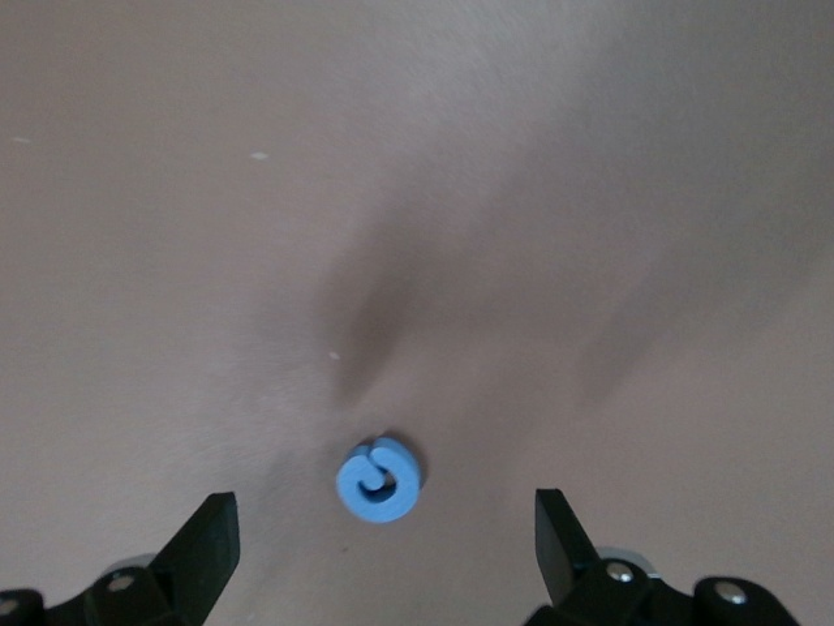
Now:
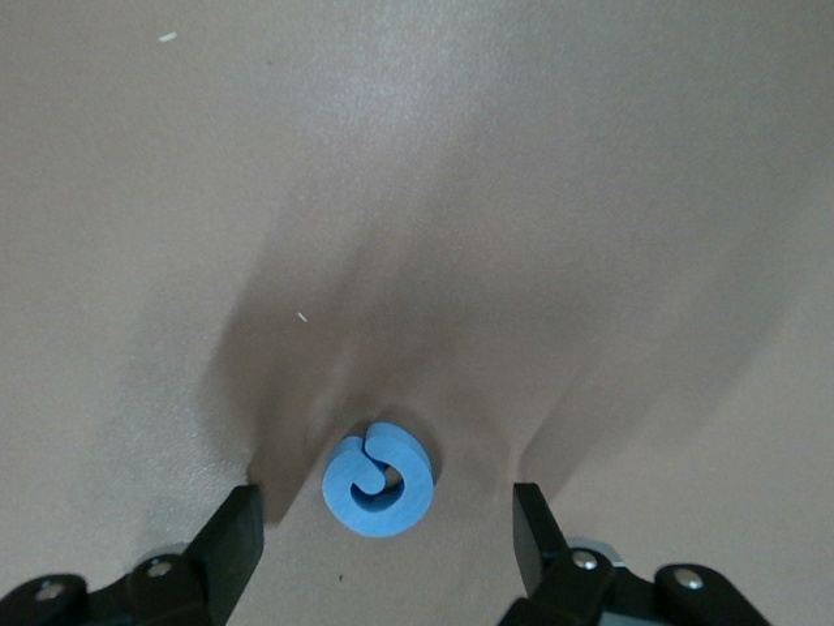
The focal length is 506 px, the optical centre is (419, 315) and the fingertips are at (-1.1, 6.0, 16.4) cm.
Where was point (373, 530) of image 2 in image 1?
[372, 516]
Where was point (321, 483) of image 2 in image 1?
[336, 477]
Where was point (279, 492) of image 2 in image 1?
[304, 479]
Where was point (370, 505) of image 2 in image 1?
[371, 497]
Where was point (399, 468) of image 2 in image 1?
[394, 473]
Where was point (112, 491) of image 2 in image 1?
[187, 469]
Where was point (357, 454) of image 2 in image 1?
[364, 459]
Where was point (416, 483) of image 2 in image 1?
[406, 485]
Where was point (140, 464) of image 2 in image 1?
[210, 448]
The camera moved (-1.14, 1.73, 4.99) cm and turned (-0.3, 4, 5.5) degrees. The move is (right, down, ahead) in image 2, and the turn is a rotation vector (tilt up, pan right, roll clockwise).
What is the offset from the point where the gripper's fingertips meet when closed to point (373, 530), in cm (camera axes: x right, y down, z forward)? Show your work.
Match in image 1: (372, 516)
Lens distortion: small
Without the rotation = (372, 516) rotated by (0.3, -4, -5.5) degrees = (356, 520)
Parallax in x = 356 − 373 = -17 px
Pixels from centre = 356 − 419 = -63 px
Depth = (focal length × move right − pixels from centre × move ahead) ÷ parallax = (506 × (-1.14) − (-63) × 4.99) ÷ (-17) = (-576.84 − (-314.37)) ÷ (-17) = -262.47 ÷ (-17) = 15.4 cm
Right of the camera = (x − centre x) × depth ÷ focal length = (373 − 419) × 15.4 ÷ 506 = -1.4 cm
Down from the camera = (y − centre y) × depth ÷ focal length = (530 − 315) × 15.4 ÷ 506 = 6.5 cm
From the fingertips = (right, down, depth) − fingertips = (-1.4, 6.5, 15.4) − (-1.1, 6.0, 16.4) = (-0.3, 0.5, -1.0) cm
Between the fingers? yes
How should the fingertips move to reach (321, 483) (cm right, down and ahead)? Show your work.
Match in image 1: (336, 477)
Lens distortion: small
Without the rotation = (336, 477) rotated by (0.3, -4, -5.5) degrees = (316, 485)
Parallax in x = 316 − 321 = -5 px, too small to triangulate
Depth ≈ 15.3 cm
Right of the camera = (x − centre x) × depth ÷ focal length = (321 − 419) × 15.3 ÷ 506 = -3.0 cm
Down from the camera = (y − centre y) × depth ÷ focal length = (483 − 315) × 15.3 ÷ 506 = 5.1 cm
From the fingertips = (right, down, depth) − fingertips = (-3.0, 5.1, 15.3) − (-1.1, 6.0, 16.4) = (-1.9, -0.9, -1.1) cm
Between the fingers? maybe
